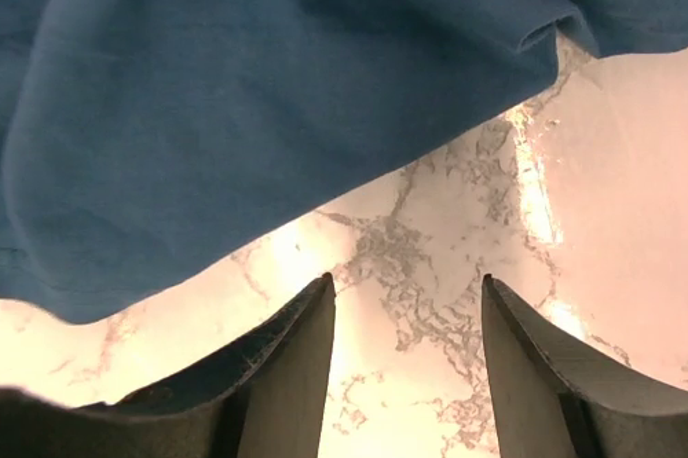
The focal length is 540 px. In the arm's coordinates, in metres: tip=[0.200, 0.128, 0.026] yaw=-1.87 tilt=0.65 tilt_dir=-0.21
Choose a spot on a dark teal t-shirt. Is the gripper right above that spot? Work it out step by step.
Dark teal t-shirt: at (207, 57)
Going straight down, the gripper lands at: (411, 269)
Offset right in the picture ≈ -0.056 m
Offset up in the picture ≈ 0.063 m
Picture right, in the arm's axes = (cos(yaw), sin(yaw)) = (cos(-1.87), sin(-1.87)) = (-0.295, -0.956)
Picture up, in the arm's axes = (-sin(yaw), cos(yaw)) = (0.956, -0.295)
Move = offset right × picture right + offset up × picture up = -0.056 × (-0.295, -0.956) + 0.063 × (0.956, -0.295) = (0.077, 0.035) m
Goal = tip + move = (0.200, 0.128) + (0.077, 0.035) = (0.277, 0.163) m
Length of the move = √(0.077² + 0.035²) = 0.085 m
Lined up (within 0.02 m)? 0.085 ≥ 0.02, so no
